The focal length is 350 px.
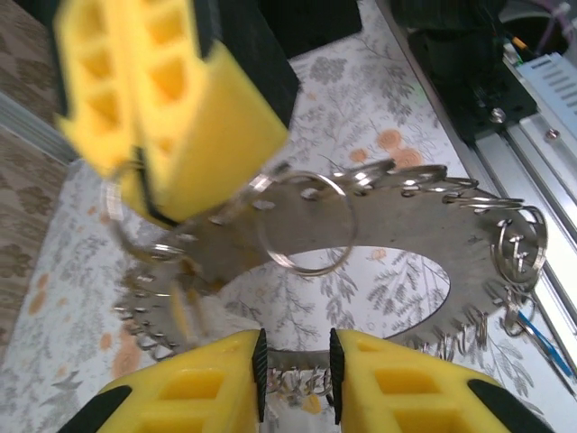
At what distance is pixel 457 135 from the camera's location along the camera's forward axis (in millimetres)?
366

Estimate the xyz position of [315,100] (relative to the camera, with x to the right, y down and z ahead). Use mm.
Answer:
(35, -165, 496)

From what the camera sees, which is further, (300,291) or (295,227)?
(300,291)

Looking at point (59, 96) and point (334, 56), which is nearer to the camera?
point (59, 96)

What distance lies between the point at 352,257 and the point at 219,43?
0.987 feet

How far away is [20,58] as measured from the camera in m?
0.64

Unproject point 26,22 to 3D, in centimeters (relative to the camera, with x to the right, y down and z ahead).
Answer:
(-45.1, -33.2, 59.3)

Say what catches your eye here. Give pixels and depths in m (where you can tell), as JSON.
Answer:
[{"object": "flat silvery ring plate", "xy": [450, 225]}, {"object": "blue key", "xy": [540, 338], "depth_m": 0.253}]

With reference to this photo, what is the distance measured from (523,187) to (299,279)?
22.7 centimetres

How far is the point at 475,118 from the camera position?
1.166 feet

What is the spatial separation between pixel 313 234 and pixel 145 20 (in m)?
0.07

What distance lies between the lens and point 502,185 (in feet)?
1.05

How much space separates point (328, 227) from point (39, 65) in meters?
0.80

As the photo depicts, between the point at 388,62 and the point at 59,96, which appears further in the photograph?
the point at 388,62

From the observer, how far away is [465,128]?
14.00 inches

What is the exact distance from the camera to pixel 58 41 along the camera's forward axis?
9.0 cm

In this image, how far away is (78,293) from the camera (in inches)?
21.05

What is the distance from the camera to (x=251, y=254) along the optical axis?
0.327 ft
